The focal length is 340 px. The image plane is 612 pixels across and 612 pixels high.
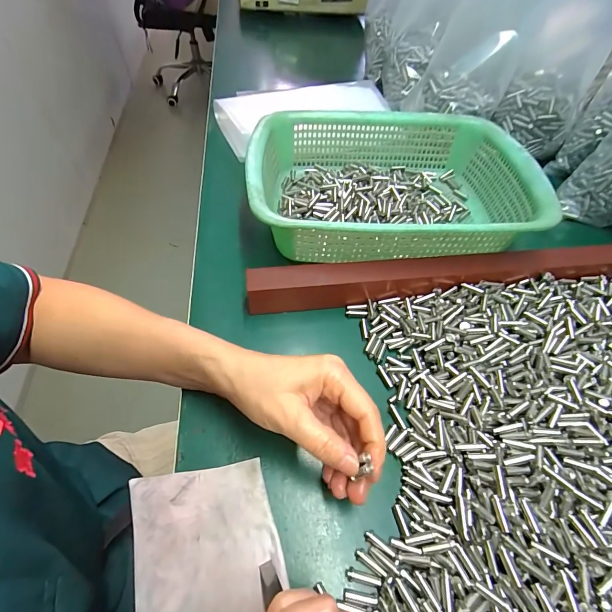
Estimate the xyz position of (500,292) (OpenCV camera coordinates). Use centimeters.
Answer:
(19.2, -1.3, 33.6)

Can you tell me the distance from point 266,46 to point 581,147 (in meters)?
0.765

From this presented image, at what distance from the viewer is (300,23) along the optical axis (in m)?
0.874

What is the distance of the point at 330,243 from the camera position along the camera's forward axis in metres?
0.326

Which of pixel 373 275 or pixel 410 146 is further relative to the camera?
pixel 410 146

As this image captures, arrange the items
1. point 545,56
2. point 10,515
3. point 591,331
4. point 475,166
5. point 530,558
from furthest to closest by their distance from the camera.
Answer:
point 545,56 → point 475,166 → point 591,331 → point 530,558 → point 10,515

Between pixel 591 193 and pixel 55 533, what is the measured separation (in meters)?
0.596

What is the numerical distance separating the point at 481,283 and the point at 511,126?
0.984 ft

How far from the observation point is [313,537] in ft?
0.737

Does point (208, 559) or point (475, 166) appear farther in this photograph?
point (475, 166)

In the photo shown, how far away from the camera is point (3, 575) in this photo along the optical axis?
0.458 feet

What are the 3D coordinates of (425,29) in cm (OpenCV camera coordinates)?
(18.8, -43.5, 53.7)

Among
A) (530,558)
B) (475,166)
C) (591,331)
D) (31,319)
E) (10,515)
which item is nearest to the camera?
(10,515)

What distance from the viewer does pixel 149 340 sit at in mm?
247

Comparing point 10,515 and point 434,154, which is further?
point 434,154

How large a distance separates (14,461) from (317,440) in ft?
0.503

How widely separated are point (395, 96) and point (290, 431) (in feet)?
1.951

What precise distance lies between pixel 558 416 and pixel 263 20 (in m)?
1.023

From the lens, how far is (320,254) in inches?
13.43

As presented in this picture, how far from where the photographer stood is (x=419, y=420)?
0.267 meters

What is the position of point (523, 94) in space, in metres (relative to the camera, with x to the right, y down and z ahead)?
(0.292, -0.284, 0.458)

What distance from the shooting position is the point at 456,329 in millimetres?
310

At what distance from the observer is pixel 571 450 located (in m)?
0.247
